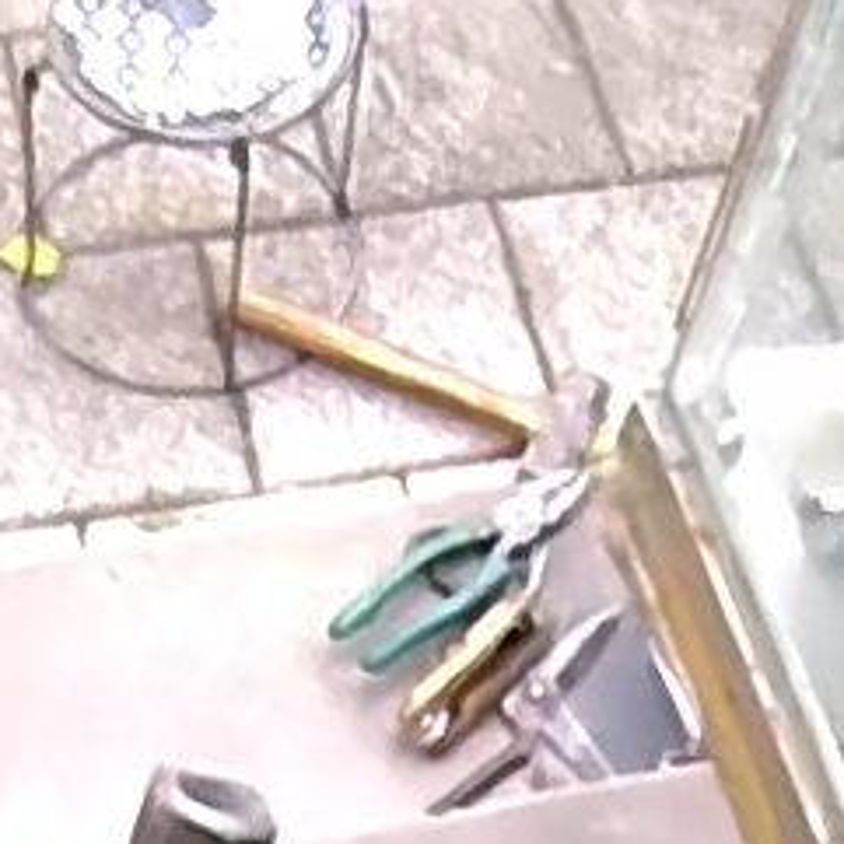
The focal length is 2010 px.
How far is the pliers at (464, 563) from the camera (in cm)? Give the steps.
Edges: (333, 643), (589, 475)
True span across the line of sight ≈ 19.1 cm
Span in the image = √((589 - 333)² + (643 - 475)²) = 306 px
Distance from the camera = focal length × true span / span in the image = 2010 × 19.1 / 306 = 125.5 cm
